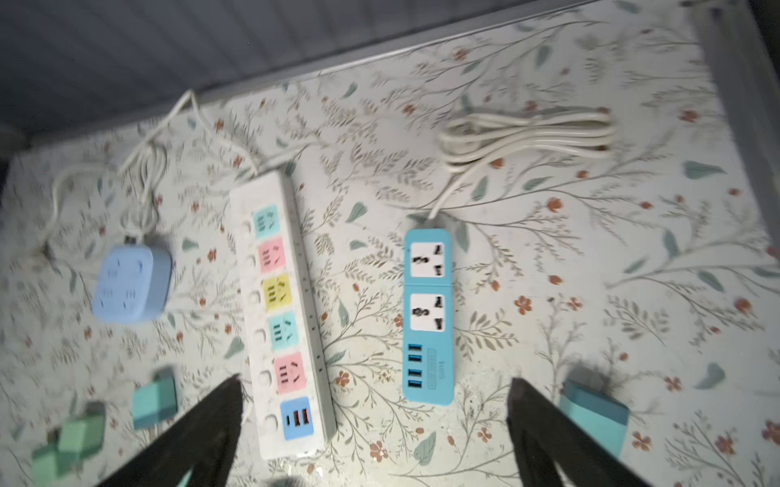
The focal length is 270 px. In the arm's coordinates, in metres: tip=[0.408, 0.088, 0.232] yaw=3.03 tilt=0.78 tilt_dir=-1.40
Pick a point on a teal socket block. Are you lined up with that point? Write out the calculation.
Teal socket block: pixel (599, 414)
Going straight down, the gripper lands at: (422, 345)
Error right in the image: about 0.144 m
Error up in the image: about -0.049 m
Image right, in the arm's axes = (cos(yaw), sin(yaw)) = (cos(3.03), sin(3.03)) = (-0.994, 0.111)
Image up, in the arm's axes = (-sin(yaw), cos(yaw)) = (-0.111, -0.994)
Move = error right * image right + error up * image up = 0.144 * (-0.994, 0.111) + (-0.049) * (-0.111, -0.994) = (-0.138, 0.065) m
Target = tip + move = (0.408, 0.088) + (-0.138, 0.065) = (0.270, 0.153) m
Length of the move = sqrt((-0.138)^2 + 0.065^2) = 0.153 m
Lined up (within 0.02 m)? 0.153 >= 0.02, so no
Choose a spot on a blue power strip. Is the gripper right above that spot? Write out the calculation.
Blue power strip: pixel (429, 366)
Going straight down, the gripper lands at: (422, 345)
Error right in the image: about 0.006 m
Error up in the image: about -0.018 m
Image right, in the arm's axes = (cos(yaw), sin(yaw)) = (cos(3.03), sin(3.03)) = (-0.994, 0.111)
Image up, in the arm's axes = (-sin(yaw), cos(yaw)) = (-0.111, -0.994)
Move = error right * image right + error up * image up = 0.006 * (-0.994, 0.111) + (-0.018) * (-0.111, -0.994) = (-0.004, 0.019) m
Target = tip + move = (0.408, 0.088) + (-0.004, 0.019) = (0.404, 0.107) m
Length of the move = sqrt((-0.004)^2 + 0.019^2) = 0.019 m
Lined up (within 0.02 m)? 0.019 < 0.02, so yes
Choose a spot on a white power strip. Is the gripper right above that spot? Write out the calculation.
White power strip: pixel (293, 406)
Going straight down, the gripper lands at: (422, 345)
Error right in the image: about -0.136 m
Error up in the image: about -0.061 m
Image right, in the arm's axes = (cos(yaw), sin(yaw)) = (cos(3.03), sin(3.03)) = (-0.994, 0.111)
Image up, in the arm's axes = (-sin(yaw), cos(yaw)) = (-0.111, -0.994)
Move = error right * image right + error up * image up = -0.136 * (-0.994, 0.111) + (-0.061) * (-0.111, -0.994) = (0.142, 0.046) m
Target = tip + move = (0.408, 0.088) + (0.142, 0.046) = (0.550, 0.134) m
Length of the move = sqrt(0.142^2 + 0.046^2) = 0.149 m
Lined up (within 0.02 m)? 0.149 >= 0.02, so no
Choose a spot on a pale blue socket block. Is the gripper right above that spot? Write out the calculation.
Pale blue socket block: pixel (134, 278)
Going straight down, the gripper lands at: (422, 345)
Error right in the image: about -0.386 m
Error up in the image: about 0.074 m
Image right, in the arm's axes = (cos(yaw), sin(yaw)) = (cos(3.03), sin(3.03)) = (-0.994, 0.111)
Image up, in the arm's axes = (-sin(yaw), cos(yaw)) = (-0.111, -0.994)
Move = error right * image right + error up * image up = -0.386 * (-0.994, 0.111) + 0.074 * (-0.111, -0.994) = (0.375, -0.116) m
Target = tip + move = (0.408, 0.088) + (0.375, -0.116) = (0.783, -0.028) m
Length of the move = sqrt(0.375^2 + (-0.116)^2) = 0.393 m
Lined up (within 0.02 m)? 0.393 >= 0.02, so no
